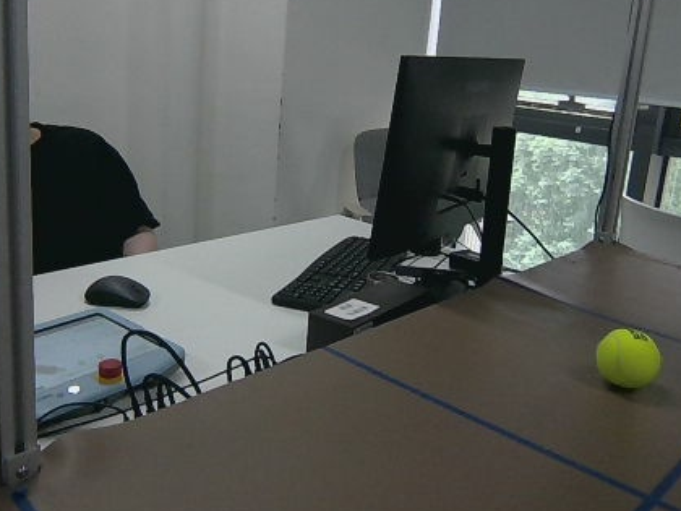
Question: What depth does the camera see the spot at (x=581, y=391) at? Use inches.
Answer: 23.8 in

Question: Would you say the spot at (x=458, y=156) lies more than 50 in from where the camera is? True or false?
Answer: false

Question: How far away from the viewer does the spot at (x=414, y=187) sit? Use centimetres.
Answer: 88.0 cm

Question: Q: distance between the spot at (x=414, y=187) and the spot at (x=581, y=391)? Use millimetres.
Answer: 350 mm

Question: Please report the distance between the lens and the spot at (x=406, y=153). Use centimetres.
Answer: 85.8 cm

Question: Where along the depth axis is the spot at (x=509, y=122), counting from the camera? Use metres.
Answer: 0.995 m

